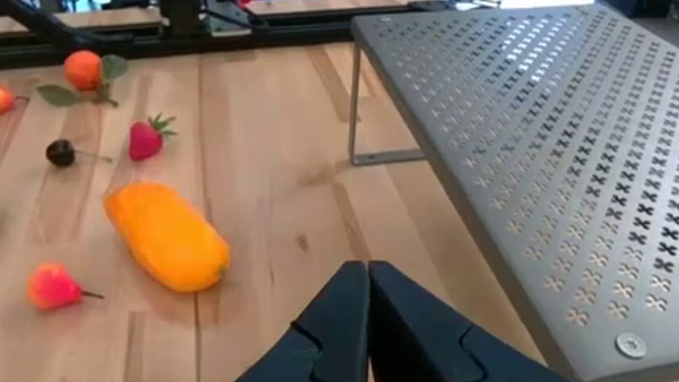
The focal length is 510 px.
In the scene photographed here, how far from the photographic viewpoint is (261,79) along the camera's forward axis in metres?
0.61

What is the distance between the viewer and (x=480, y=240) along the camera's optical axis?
0.22 meters

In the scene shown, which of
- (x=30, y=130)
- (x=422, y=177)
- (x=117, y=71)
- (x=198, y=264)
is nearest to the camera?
(x=198, y=264)

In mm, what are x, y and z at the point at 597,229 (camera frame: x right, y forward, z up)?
(109, 218, -16)

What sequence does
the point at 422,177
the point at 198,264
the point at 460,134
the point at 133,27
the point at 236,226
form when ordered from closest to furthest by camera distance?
the point at 460,134 < the point at 198,264 < the point at 236,226 < the point at 422,177 < the point at 133,27

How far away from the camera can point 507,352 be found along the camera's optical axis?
67mm

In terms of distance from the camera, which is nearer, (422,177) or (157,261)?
(157,261)

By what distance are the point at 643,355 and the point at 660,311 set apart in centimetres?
2.4

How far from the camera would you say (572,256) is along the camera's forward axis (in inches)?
8.11

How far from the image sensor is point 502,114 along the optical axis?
0.29 meters

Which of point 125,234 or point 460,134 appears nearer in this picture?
point 460,134

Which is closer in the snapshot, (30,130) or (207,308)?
(207,308)

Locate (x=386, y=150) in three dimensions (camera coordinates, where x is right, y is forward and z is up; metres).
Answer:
(0.045, 0.499, 0.039)

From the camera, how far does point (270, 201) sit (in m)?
0.44

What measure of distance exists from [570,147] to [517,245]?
3.37 inches

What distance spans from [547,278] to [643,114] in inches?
6.19

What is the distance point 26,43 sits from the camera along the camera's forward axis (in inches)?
25.27

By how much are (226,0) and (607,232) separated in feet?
2.10

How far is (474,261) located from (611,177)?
0.515ft

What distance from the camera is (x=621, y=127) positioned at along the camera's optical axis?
11.21 inches

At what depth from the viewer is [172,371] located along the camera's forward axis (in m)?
0.31

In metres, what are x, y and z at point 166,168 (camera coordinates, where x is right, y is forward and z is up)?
(-0.159, 0.471, 0.021)

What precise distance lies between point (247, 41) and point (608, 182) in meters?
0.53
